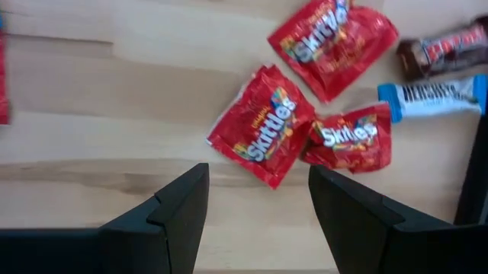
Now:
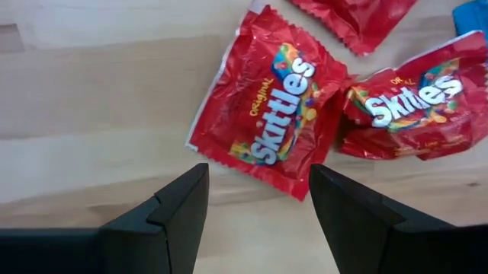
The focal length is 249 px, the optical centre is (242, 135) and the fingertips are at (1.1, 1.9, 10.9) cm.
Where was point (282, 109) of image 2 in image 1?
[272, 126]
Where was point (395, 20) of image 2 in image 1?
[344, 86]
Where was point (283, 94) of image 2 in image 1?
[274, 117]
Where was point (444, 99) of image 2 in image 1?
[367, 137]
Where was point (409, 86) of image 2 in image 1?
[348, 125]
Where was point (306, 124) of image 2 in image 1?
[286, 138]
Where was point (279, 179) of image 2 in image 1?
[262, 172]
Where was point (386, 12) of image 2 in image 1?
[340, 80]
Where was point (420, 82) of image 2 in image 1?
[355, 124]
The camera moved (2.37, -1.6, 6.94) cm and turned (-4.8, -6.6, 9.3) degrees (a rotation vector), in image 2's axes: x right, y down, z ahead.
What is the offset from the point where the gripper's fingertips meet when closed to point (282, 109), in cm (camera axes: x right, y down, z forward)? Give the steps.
Match in image 1: (272, 126)
Lens distortion: small
With the camera's turn undone = (272, 126) rotated by (4.8, 6.6, -9.3) degrees = (298, 97)
Shift in x = 298 - 282 = 16 px
Pixels from centre = 298 - 242 = 56 px
Depth = (focal length * move right - pixels from centre * move ahead) / shift = (249 * 2.37 - 56 * 6.94) / 16 = (590.13 - 388.64) / 16 = 201.49 / 16 = 12.6 cm
Right of the camera = (x - centre x) * depth / focal length = (282 - 242) * 12.6 / 249 = 2.0 cm
Down from the camera = (y - centre y) * depth / focal length = (109 - 135) * 12.6 / 249 = -1.3 cm
From the fingertips = (right, down, depth) - fingertips = (2.0, -1.3, 12.6) - (1.1, 1.9, 10.9) = (0.9, -3.2, 1.7) cm
Between the fingers? no
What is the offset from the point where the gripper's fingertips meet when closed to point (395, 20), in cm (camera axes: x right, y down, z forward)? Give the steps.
Match in image 1: (344, 86)
Lens distortion: small
With the camera's turn undone = (344, 86) rotated by (4.8, 6.6, -9.3) degrees = (370, 41)
Shift in x = 370 - 395 = -25 px
Pixels from centre = 370 - 242 = 128 px
Depth = (focal length * move right - pixels from centre * move ahead) / shift = (249 * 2.37 - 128 * 6.94) / (-25) = (590.13 - 888.32) / (-25) = -298.19 / (-25) = 11.9 cm
Right of the camera = (x - centre x) * depth / focal length = (395 - 242) * 11.9 / 249 = 7.3 cm
Down from the camera = (y - centre y) * depth / focal length = (20 - 135) * 11.9 / 249 = -5.5 cm
From the fingertips = (right, down, depth) - fingertips = (7.3, -5.5, 11.9) - (1.1, 1.9, 10.9) = (6.2, -7.4, 1.0) cm
Between the fingers? no
